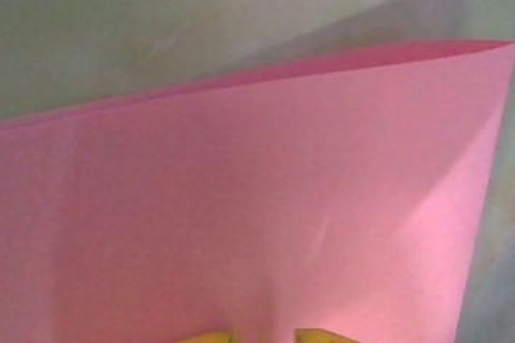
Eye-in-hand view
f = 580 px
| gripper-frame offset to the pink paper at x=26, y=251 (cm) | left 2.7, then up 2.9, then back 1.8 |
